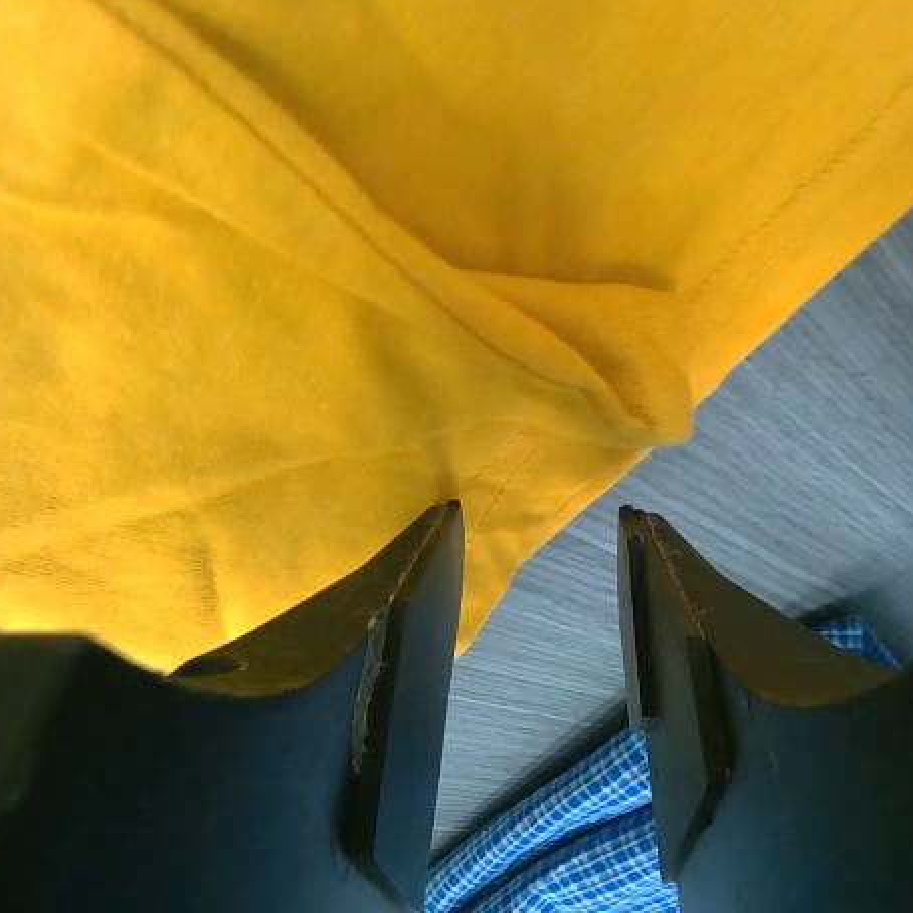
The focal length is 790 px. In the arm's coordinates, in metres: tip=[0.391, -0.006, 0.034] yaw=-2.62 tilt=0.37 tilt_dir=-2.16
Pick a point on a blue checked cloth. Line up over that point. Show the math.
Blue checked cloth: at (576, 847)
Going straight down, the gripper lands at: (521, 475)
Error right in the image ≈ 0.010 m
Error up in the image ≈ -0.158 m
Image right, in the arm's axes = (cos(yaw), sin(yaw)) = (cos(-2.62), sin(-2.62)) = (-0.867, -0.498)
Image up, in the arm's axes = (-sin(yaw), cos(yaw)) = (0.498, -0.867)
Move = error right × image right + error up × image up = 0.010 × (-0.867, -0.498) + (-0.158) × (0.498, -0.867) = (-0.087, 0.132) m
New position = tip + move = (0.391, -0.006) + (-0.087, 0.132) = (0.304, 0.126) m
Length of the move = √((-0.087)² + 0.132²) = 0.158 m
Lined up already (within 0.02 m)? 0.158 ≥ 0.02, so no
